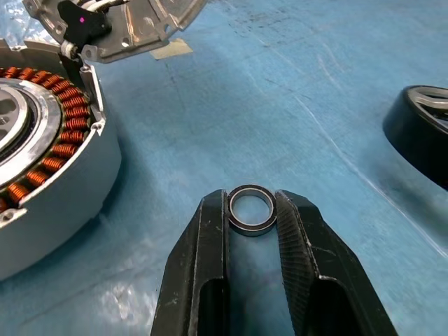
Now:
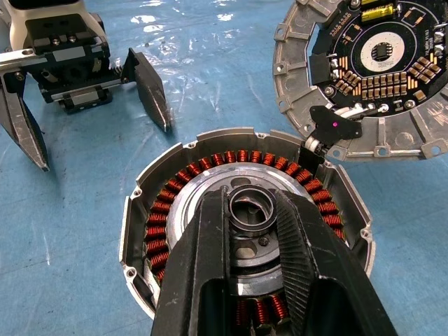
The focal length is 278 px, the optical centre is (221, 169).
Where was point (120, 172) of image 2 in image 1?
out of view
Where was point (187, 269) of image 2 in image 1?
on the gripper
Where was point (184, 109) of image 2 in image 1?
out of view
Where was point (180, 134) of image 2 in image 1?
out of view
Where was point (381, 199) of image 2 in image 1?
[181, 112]
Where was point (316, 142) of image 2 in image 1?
[71, 45]
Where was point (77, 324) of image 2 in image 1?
out of view
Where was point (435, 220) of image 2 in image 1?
[227, 124]
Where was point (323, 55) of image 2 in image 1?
out of view
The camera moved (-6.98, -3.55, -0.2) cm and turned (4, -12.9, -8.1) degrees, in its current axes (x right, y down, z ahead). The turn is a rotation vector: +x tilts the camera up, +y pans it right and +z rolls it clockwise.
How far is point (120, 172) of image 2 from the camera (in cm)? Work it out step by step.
In image 1: out of view, so can't triangulate
Depth: about 17.3 cm
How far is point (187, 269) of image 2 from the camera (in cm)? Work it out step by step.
In image 1: it moves with the camera, so can't triangulate
Depth: about 6.3 cm
